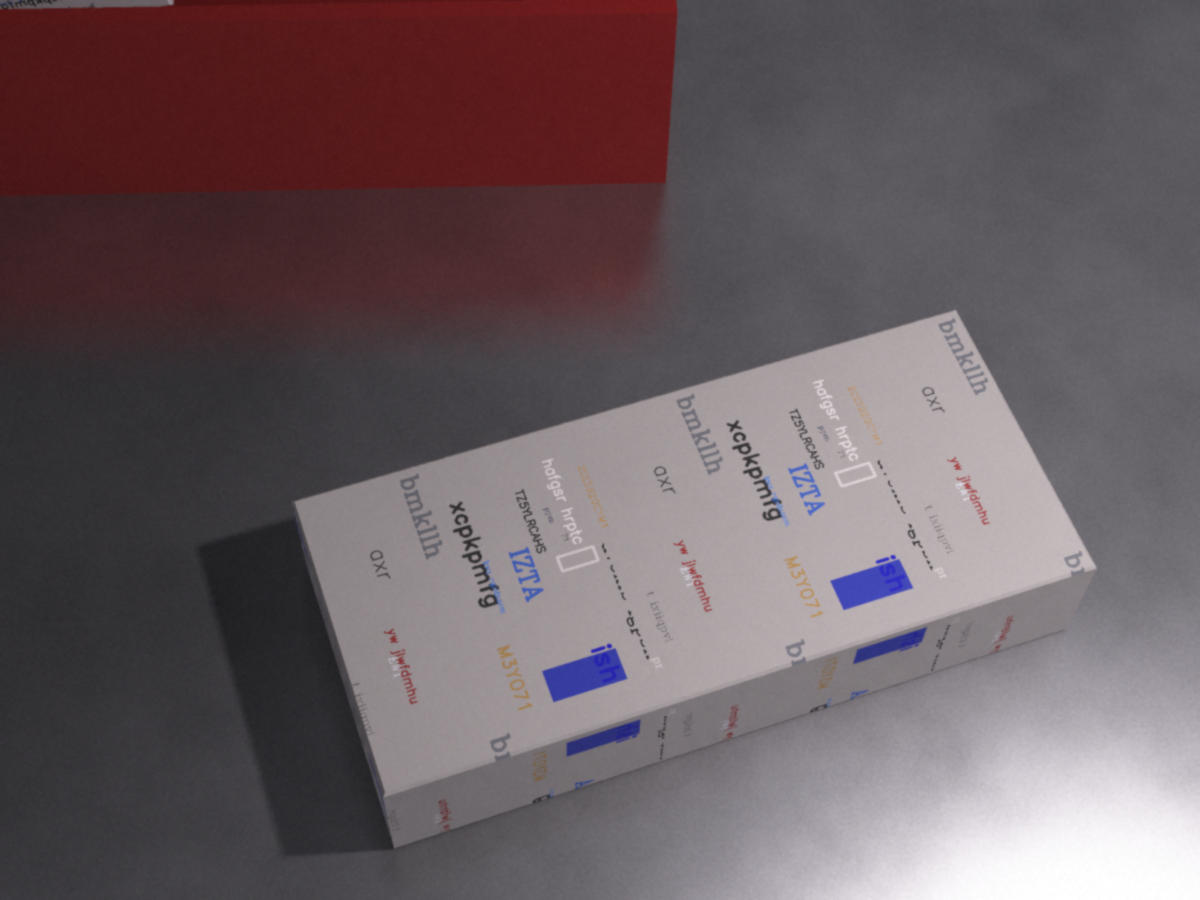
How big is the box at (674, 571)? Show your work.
True span ≈ 19.1 cm
Edge pixels: (341, 675), (1037, 460)
Span in the image = √((1037 − 341)² + (675 − 460)²) = 728 px
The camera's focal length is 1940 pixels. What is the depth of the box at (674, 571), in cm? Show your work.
Depth = focal length × true span ÷ span in the image = 1940 × 19.1 ÷ 728 = 50.9 cm
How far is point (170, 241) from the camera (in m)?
0.595
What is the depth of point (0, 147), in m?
0.583
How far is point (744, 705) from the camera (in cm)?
49.5
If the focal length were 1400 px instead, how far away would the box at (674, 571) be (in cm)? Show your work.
Depth = focal length × true span ÷ span in the image = 1400 × 19.1 ÷ 728 = 36.7 cm
